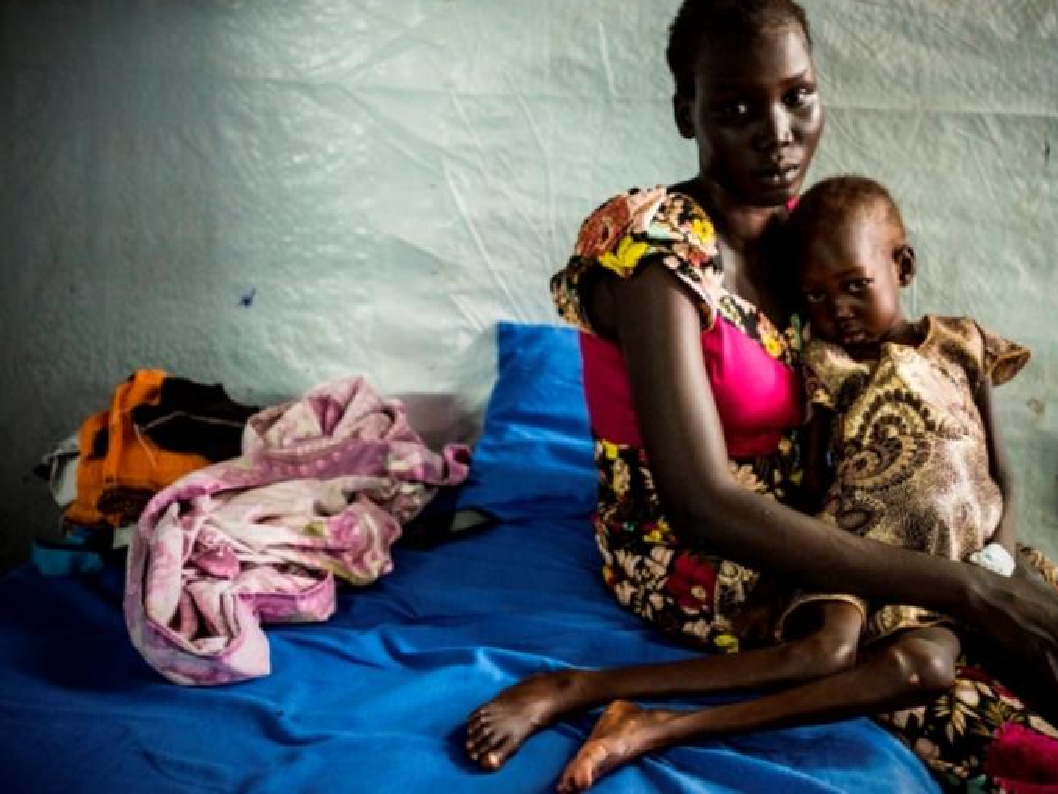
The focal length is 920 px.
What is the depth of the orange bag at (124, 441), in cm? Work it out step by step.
Edges: (165, 372), (71, 526)
True size ≈ 29.6 cm
Size in pixels = √((165 - 71)² + (526 - 372)²) = 180 px
Distance from the camera = focal length · true size / size in pixels = 920 · 29.6 / 180 = 151.3 cm
